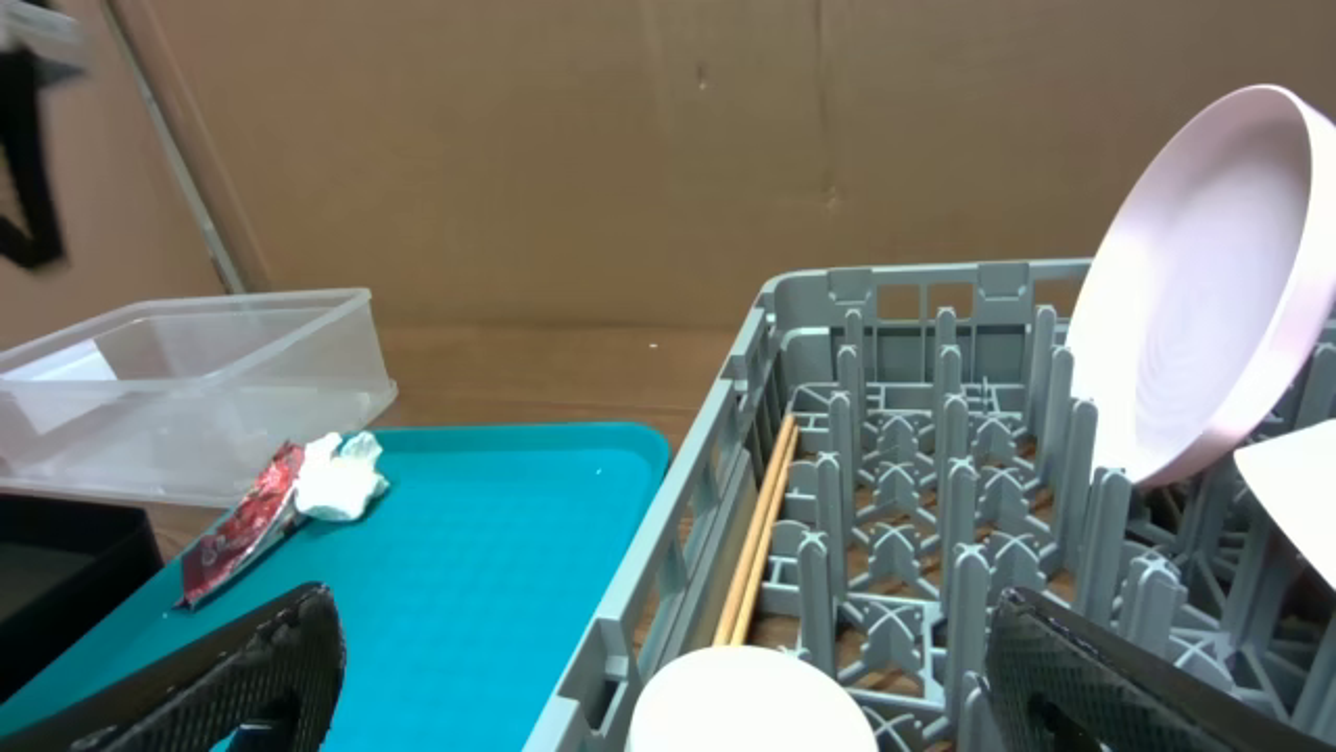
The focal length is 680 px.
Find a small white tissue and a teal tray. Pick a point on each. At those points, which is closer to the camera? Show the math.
Small white tissue: pixel (341, 481), depth ~ 45.8 cm
Teal tray: pixel (470, 567), depth ~ 39.8 cm
Compare the depths: 39.8 < 45.8
Closer: teal tray
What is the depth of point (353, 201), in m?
0.760
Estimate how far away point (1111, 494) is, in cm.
24.3
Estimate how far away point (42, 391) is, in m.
0.503
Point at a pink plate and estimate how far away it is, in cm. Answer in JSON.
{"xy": [1207, 293], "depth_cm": 30.5}
